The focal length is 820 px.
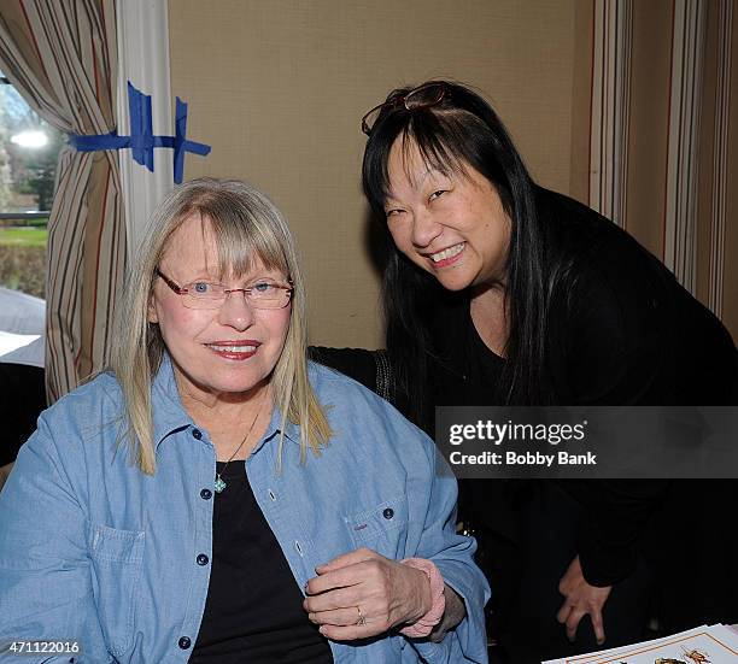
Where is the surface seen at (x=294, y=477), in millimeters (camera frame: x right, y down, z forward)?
(-138, 272, 1534)

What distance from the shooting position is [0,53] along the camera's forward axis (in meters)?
2.69

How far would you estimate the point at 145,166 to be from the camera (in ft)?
9.20

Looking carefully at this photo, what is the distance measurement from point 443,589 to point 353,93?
202cm

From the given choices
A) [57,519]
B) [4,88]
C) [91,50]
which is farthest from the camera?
[4,88]

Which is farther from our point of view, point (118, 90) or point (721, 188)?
point (721, 188)

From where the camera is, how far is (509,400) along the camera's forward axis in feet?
6.02

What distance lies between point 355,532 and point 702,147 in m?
2.54

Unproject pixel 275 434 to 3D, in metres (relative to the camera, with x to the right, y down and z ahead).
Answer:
(-0.18, 0.19, 1.56)

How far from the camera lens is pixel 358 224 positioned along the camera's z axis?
302cm

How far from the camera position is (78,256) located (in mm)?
2805

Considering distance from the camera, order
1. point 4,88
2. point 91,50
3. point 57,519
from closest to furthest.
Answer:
point 57,519 < point 91,50 < point 4,88

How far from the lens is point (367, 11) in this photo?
2936 millimetres

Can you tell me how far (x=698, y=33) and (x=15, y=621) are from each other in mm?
3151

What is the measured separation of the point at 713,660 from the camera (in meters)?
1.23

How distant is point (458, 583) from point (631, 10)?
2.52m

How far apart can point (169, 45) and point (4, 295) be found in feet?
4.51

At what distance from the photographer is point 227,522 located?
1.47 metres

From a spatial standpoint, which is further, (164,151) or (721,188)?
(721,188)

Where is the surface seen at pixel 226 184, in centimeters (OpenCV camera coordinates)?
(-27, -27, 153)

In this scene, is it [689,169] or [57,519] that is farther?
[689,169]

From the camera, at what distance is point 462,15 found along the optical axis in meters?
3.05

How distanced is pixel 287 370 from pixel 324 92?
162 centimetres
